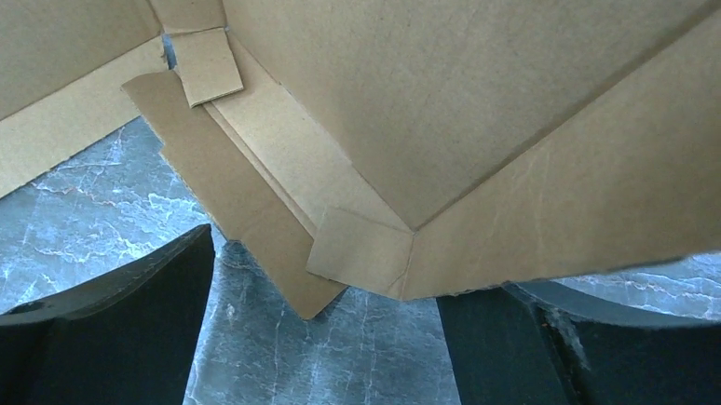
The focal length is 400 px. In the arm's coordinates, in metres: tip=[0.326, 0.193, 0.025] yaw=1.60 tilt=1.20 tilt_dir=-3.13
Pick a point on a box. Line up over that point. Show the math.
Box: pixel (437, 125)
Where the gripper would land: (319, 238)
Error right in the picture: about 0.032 m
Error up in the picture: about 0.021 m
Picture right, in the arm's axes = (cos(yaw), sin(yaw)) = (cos(1.60), sin(1.60)) = (-0.029, 1.000)
Picture up, in the arm's axes = (-sin(yaw), cos(yaw)) = (-1.000, -0.029)
Move = error right * picture right + error up * picture up = 0.032 * (-0.029, 1.000) + 0.021 * (-1.000, -0.029) = (-0.022, 0.031) m
New position = tip + move = (0.326, 0.193) + (-0.022, 0.031) = (0.304, 0.224) m
Distance to move = sqrt((-0.022)^2 + 0.031^2) = 0.038 m
Lined up before moving (within 0.02 m)? 0.038 >= 0.02, so no
